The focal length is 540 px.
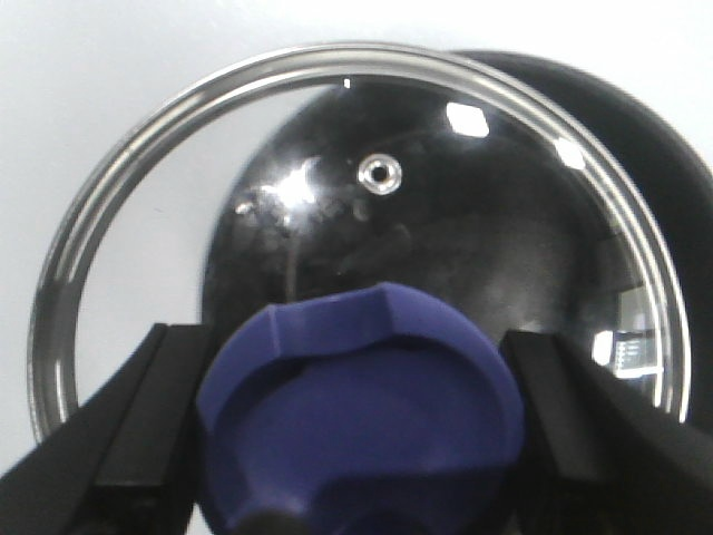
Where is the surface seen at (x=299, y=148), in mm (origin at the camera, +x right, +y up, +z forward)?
(-23, 37, 213)

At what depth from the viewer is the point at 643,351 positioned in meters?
0.207

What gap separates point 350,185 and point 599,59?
0.403ft

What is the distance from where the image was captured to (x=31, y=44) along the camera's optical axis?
0.878ft

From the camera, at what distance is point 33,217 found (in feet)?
0.903

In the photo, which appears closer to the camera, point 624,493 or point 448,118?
point 624,493

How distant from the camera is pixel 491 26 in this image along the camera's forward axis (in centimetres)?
23.5

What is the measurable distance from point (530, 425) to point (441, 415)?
1.5 centimetres

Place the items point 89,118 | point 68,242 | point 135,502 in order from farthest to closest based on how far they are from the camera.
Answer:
1. point 89,118
2. point 68,242
3. point 135,502

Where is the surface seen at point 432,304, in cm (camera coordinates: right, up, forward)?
(1.2, -1.0, 8.8)

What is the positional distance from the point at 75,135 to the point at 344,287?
16.2 centimetres

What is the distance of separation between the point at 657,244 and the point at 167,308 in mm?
219

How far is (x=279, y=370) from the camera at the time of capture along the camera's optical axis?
0.084 metres

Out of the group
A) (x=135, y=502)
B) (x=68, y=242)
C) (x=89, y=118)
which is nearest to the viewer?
(x=135, y=502)

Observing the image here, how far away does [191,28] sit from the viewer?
0.259 m

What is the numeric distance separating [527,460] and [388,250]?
12.9cm

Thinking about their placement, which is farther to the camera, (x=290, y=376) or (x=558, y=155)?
(x=558, y=155)

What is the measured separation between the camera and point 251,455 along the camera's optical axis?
86 millimetres

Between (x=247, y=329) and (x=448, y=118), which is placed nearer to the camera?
(x=247, y=329)

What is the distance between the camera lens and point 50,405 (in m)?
0.197

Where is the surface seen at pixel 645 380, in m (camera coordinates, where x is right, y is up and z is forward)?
(0.107, -0.051, 0.205)

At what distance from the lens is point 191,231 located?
0.268 metres
